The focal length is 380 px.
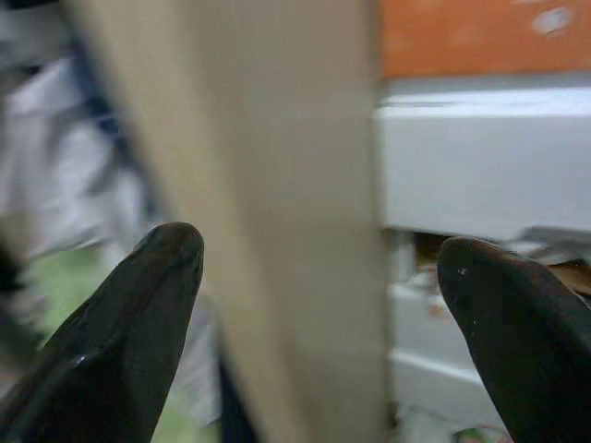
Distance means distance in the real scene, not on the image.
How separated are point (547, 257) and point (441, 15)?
271 mm

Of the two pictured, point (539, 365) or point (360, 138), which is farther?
point (360, 138)

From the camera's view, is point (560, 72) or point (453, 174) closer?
point (560, 72)

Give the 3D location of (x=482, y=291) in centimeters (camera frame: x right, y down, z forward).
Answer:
(4.0, 1.5, 8.2)

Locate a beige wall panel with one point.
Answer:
[278, 185]

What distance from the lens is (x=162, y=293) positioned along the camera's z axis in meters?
0.07

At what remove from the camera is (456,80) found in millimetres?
334

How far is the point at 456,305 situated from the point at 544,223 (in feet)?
1.09

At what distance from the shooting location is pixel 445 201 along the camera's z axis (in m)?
0.39

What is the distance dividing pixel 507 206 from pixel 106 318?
0.39 m

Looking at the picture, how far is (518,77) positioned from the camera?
1.026 feet

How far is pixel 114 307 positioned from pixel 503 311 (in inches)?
2.83

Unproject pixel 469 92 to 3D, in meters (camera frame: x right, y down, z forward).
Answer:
(0.155, -0.117, 0.337)

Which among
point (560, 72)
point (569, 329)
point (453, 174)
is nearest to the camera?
point (569, 329)

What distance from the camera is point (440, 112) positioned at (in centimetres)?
34.3

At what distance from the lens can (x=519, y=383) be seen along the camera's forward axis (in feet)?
0.23

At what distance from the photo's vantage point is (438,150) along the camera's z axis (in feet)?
1.18

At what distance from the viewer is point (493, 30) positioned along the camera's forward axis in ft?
0.97
